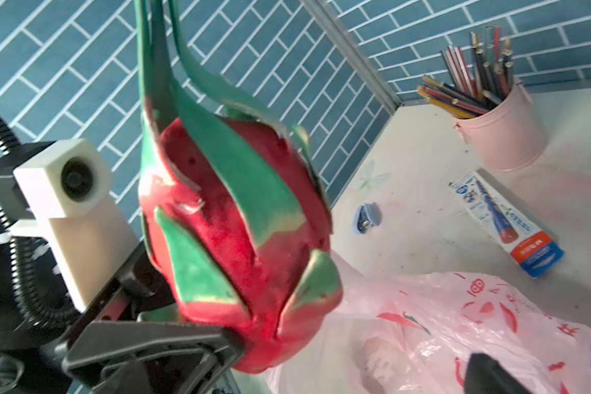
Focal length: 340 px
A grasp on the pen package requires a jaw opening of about 5.0 cm.
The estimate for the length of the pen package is 18.4 cm.
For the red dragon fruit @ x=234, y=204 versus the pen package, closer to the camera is the red dragon fruit.
